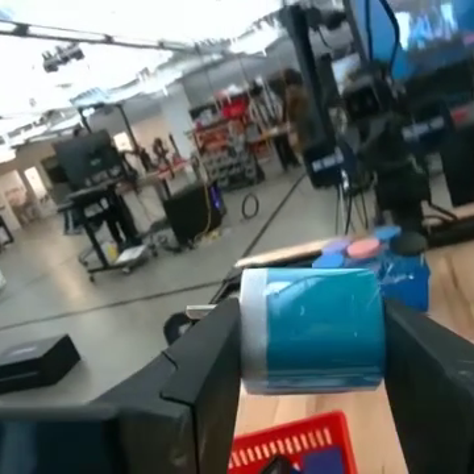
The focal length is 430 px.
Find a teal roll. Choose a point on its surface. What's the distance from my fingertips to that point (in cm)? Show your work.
Where the fingertips would meet: at (311, 315), depth ≈ 11.0 cm
Teal roll: at (311, 328), depth ≈ 9.7 cm
Forward = object depth - fingertip depth = 9.7 - 11.0 = -1.3 cm
Right of the fingertips ≈ -0.1 cm
Down from the fingertips ≈ 0.1 cm
Straight-line distance = √(forward² + right² + down²) = √((-1.3)² + (-0.1)² + 0.1²) = 1.3 cm
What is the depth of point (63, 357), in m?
2.74
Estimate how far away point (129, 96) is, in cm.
518.8
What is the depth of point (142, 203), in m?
5.10
